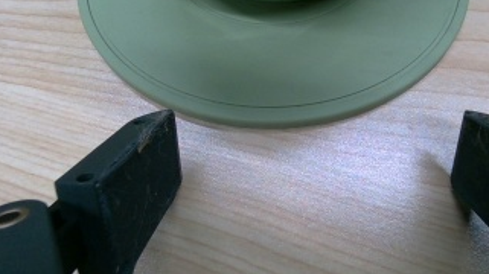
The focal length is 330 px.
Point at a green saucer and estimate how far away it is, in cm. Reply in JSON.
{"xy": [271, 79], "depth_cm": 11.1}
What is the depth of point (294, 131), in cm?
10.7
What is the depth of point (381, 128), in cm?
10.7
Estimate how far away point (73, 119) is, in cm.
10.9
